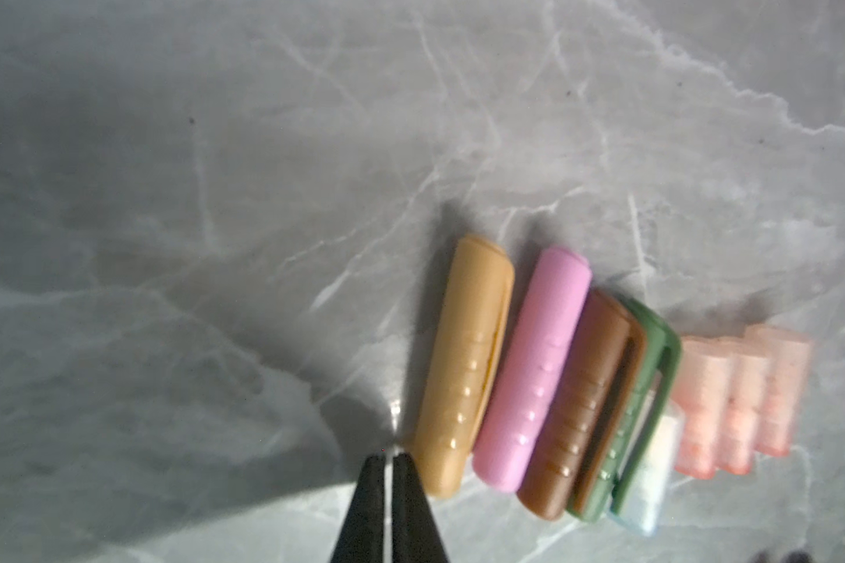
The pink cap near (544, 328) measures 1.3 cm across.
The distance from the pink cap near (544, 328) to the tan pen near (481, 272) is 2.1 cm.
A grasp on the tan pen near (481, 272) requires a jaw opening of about 1.5 cm.
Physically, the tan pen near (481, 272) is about 5.6 cm in length.
